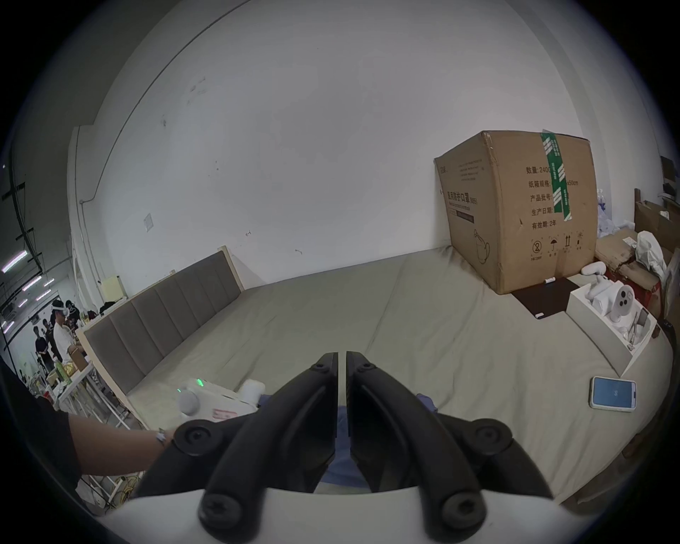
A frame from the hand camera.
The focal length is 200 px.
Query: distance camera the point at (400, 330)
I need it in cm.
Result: 53.3 cm
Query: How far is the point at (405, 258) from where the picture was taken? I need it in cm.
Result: 106.2 cm
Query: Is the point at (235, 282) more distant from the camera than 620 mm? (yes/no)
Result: yes
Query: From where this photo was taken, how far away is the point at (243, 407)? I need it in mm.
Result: 245 mm
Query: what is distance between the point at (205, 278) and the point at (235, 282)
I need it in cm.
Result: 28.2 cm
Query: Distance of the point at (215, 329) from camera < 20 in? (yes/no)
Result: no
